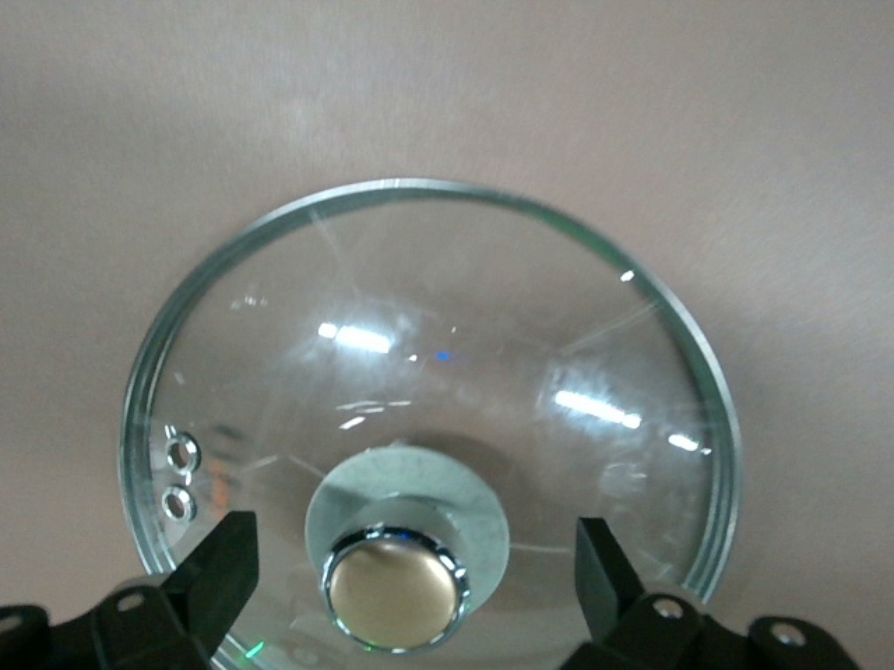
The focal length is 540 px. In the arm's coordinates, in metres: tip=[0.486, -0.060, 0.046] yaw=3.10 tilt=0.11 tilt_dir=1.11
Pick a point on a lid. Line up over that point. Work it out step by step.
Lid: pixel (421, 320)
Going straight down, the gripper lands at: (417, 545)
Offset right in the image ≈ -0.003 m
Offset up in the image ≈ 0.061 m
Image right, in the arm's axes = (cos(yaw), sin(yaw)) = (cos(3.10), sin(3.10)) = (-0.999, 0.042)
Image up, in the arm's axes = (-sin(yaw), cos(yaw)) = (-0.042, -0.999)
Move = offset right × image right + offset up × image up = -0.003 × (-0.999, 0.042) + 0.061 × (-0.042, -0.999) = (0.000, -0.061) m
New position = tip + move = (0.486, -0.060) + (0.000, -0.061) = (0.486, -0.121) m
Distance to move = √(0.000² + (-0.061)²) = 0.061 m
Lined up already (within 0.02 m)? 0.061 ≥ 0.02, so no
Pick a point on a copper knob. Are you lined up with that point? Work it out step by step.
Copper knob: pixel (397, 589)
Going straight down, the gripper lands at: (417, 545)
Offset right in the image ≈ -0.006 m
Offset up in the image ≈ -0.010 m
Image right, in the arm's axes = (cos(yaw), sin(yaw)) = (cos(3.10), sin(3.10)) = (-0.999, 0.042)
Image up, in the arm's axes = (-sin(yaw), cos(yaw)) = (-0.042, -0.999)
Move = offset right × image right + offset up × image up = -0.006 × (-0.999, 0.042) + (-0.010) × (-0.042, -0.999) = (0.006, 0.010) m
New position = tip + move = (0.486, -0.060) + (0.006, 0.010) = (0.492, -0.050) m
Distance to move = √(0.006² + 0.010²) = 0.012 m
Lined up (within 0.02 m)? 0.012 < 0.02, so yes
